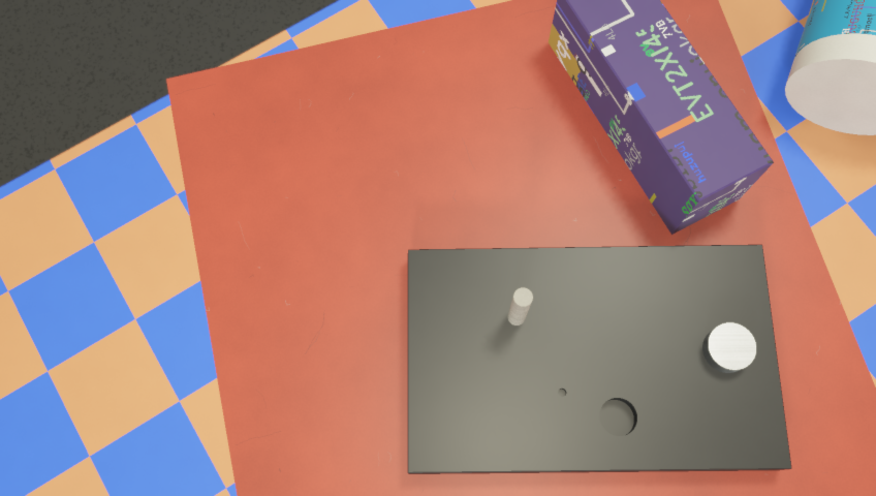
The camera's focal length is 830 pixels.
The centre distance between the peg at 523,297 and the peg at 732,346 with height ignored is 103 mm.
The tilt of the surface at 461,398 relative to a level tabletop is 0°.
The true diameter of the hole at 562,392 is 4 mm.
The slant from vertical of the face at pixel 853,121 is 0°.
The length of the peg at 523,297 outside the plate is 41 mm.
